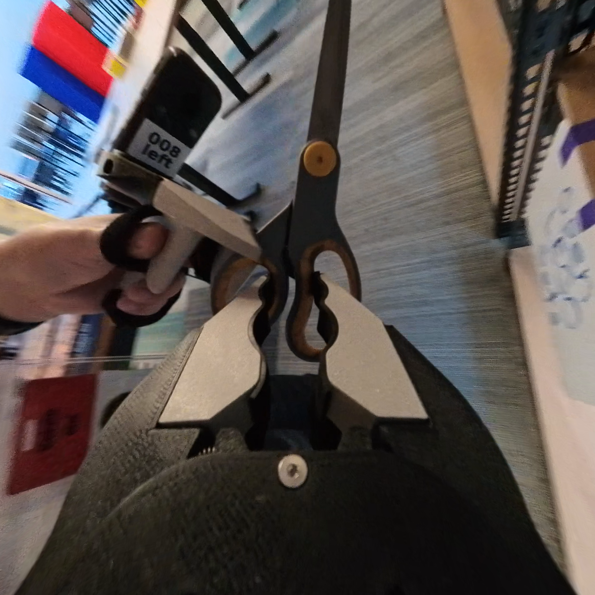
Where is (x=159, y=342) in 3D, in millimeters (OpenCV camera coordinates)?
(-1100, 356, 1985)

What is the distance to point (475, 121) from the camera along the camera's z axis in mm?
894

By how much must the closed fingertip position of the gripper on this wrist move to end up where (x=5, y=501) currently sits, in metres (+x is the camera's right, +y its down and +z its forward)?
(-0.513, 0.373, 0.286)

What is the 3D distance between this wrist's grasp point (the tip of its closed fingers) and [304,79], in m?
2.135

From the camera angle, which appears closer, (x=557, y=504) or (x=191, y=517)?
(x=191, y=517)

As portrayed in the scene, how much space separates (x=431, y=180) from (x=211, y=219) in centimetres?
117.5

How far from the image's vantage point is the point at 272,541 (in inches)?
1.63

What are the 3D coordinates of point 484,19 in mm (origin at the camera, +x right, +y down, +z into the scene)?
(724, -1075, 966)

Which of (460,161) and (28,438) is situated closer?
(28,438)

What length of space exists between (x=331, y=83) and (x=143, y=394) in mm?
159

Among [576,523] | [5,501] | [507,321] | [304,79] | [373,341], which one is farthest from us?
[304,79]

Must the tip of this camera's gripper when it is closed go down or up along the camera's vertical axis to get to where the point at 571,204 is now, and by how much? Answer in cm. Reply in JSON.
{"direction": "up", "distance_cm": 9.6}

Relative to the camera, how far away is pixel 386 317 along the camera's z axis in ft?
3.285

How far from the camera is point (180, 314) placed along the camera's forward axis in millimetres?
1889

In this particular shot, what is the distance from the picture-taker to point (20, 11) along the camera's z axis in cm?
338.2

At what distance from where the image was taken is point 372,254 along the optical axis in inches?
43.39

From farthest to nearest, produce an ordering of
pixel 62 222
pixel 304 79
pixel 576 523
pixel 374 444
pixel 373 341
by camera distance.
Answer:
pixel 304 79 > pixel 576 523 > pixel 62 222 > pixel 373 341 > pixel 374 444

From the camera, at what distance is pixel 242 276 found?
150 millimetres

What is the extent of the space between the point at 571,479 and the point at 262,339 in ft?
2.954

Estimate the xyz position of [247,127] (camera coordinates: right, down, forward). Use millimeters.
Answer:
(-395, -1346, 1981)

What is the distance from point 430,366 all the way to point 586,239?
1.135ft

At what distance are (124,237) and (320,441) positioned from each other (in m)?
0.410

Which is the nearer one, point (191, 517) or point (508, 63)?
point (191, 517)

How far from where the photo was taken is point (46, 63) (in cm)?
353.2

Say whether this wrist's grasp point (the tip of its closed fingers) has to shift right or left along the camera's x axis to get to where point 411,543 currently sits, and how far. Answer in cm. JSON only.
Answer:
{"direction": "right", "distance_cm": 2.0}

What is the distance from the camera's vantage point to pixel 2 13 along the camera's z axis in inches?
129.52

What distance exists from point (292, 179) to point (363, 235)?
661 mm
